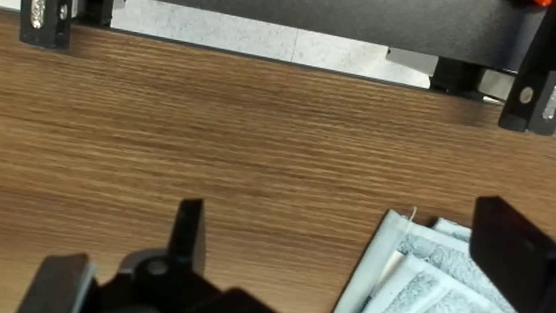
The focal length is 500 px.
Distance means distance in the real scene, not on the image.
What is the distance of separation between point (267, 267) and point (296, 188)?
0.06 meters

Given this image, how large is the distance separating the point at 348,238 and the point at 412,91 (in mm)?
104

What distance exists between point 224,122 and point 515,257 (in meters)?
0.20

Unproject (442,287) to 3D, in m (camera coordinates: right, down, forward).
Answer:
(0.112, 0.089, 0.341)

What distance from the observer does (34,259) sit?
12.41 inches

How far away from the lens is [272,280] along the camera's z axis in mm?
337

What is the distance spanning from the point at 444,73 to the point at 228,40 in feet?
0.44

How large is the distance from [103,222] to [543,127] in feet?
0.84

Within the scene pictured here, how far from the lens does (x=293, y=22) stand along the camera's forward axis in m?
0.28

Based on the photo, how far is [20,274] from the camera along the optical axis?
0.32 metres

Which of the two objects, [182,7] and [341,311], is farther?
[341,311]

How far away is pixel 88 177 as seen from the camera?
301 mm

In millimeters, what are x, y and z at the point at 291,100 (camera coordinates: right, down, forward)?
(8, -33, 298)

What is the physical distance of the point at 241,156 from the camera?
30.6cm

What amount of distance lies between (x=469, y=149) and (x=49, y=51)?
259mm

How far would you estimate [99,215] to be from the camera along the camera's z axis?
0.31 meters

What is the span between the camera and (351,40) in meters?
0.29

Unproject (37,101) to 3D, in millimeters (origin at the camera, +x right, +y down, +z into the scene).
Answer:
(-140, -32, 283)

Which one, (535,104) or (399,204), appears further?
(399,204)

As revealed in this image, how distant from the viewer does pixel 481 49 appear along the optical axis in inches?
11.68

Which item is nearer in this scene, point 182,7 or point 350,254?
point 182,7
